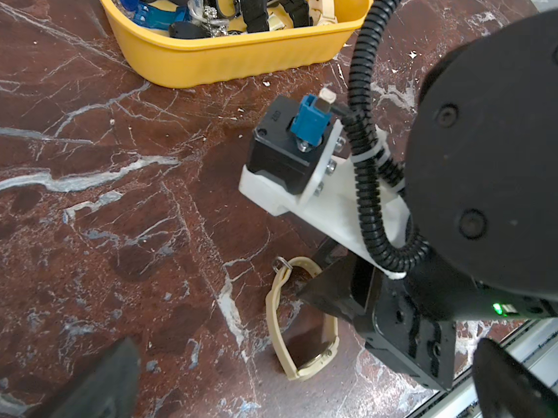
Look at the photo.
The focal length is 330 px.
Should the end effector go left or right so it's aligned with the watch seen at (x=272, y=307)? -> Left.
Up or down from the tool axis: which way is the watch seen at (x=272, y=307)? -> Down.
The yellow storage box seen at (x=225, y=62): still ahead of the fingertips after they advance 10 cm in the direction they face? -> Yes.
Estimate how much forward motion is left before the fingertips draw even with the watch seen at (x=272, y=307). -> 106 mm.
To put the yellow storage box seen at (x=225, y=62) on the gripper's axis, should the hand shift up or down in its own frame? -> Up.
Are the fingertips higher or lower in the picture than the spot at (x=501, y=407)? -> Higher.
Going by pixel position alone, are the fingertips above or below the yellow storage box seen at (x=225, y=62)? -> Below.
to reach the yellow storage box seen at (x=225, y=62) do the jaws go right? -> No.
